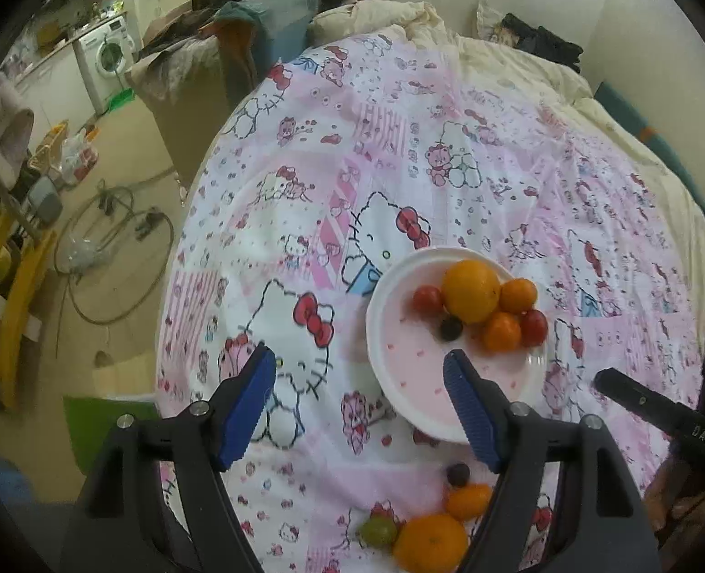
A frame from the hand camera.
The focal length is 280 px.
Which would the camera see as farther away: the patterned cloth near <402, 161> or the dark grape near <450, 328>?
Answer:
patterned cloth
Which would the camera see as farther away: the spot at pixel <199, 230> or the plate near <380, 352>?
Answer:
spot at pixel <199, 230>
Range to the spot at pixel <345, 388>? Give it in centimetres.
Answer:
22.3
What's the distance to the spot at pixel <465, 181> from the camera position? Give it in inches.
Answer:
13.1
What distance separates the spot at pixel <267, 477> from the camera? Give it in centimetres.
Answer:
17.3
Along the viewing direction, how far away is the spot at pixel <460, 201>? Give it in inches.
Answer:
12.8
